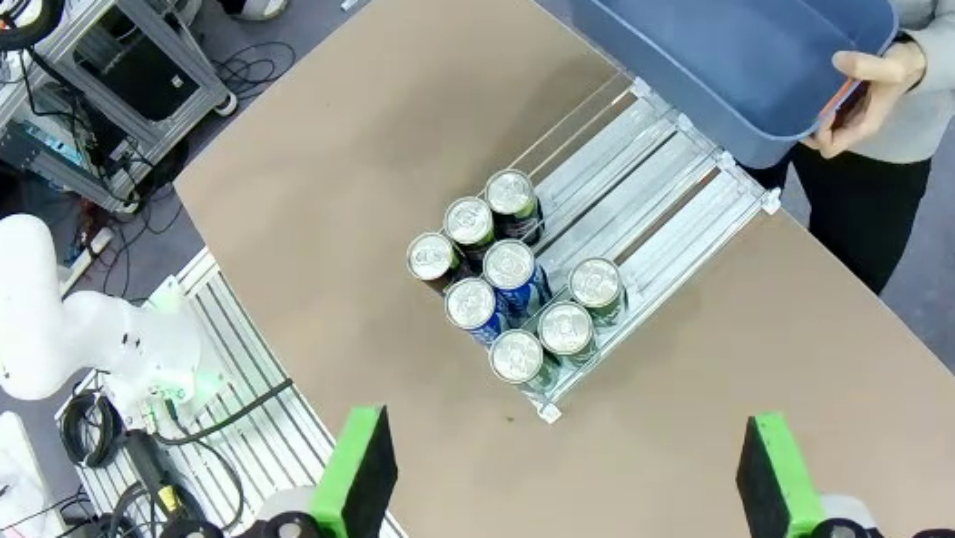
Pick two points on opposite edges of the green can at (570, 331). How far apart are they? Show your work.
Real size ≈ 4.8 cm
Opposite edges: (551, 351), (587, 315)
Apparent size = √((587 − 551)² + (351 − 315)²) = 51 px
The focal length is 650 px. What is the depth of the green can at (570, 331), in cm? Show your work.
Distance from the camera = focal length × real size / apparent size = 650 × 4.8 / 51 = 61.2 cm
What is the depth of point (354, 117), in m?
0.90
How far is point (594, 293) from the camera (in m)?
0.62
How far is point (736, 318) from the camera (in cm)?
73.5
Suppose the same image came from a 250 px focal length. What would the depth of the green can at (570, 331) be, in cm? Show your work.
Distance from the camera = focal length × real size / apparent size = 250 × 4.8 / 51 = 23.5 cm
